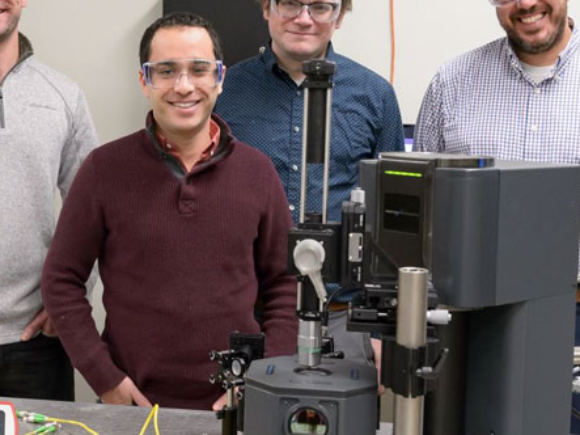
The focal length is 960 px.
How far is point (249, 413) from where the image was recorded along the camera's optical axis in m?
1.32

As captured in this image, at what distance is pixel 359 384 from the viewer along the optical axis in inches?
50.6

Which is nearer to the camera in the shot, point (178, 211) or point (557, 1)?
point (178, 211)

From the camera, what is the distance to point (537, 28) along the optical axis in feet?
7.95

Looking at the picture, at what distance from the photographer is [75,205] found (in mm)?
2068

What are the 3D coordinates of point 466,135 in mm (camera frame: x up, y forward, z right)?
(206, 2463, 442)

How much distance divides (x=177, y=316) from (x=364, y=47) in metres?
1.72

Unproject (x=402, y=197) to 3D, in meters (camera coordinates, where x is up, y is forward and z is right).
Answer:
(0.03, 1.37, 0.16)

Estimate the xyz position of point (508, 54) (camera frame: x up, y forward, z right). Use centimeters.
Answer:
(42, 250, 55)

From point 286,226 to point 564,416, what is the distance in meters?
0.81

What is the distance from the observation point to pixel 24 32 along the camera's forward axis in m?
3.48

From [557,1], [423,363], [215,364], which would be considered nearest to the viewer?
[423,363]

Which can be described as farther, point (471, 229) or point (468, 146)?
point (468, 146)

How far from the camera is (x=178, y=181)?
6.77ft

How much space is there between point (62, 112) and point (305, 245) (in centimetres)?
129

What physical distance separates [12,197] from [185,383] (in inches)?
25.8

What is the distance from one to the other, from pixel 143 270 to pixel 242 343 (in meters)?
0.67

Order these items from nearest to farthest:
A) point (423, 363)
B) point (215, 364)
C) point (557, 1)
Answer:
point (423, 363), point (215, 364), point (557, 1)

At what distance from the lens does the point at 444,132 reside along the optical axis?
252cm

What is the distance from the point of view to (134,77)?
3475 mm

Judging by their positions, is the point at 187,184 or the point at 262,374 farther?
the point at 187,184

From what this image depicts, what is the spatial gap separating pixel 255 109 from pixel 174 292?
0.65 m

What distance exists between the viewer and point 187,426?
1692 millimetres
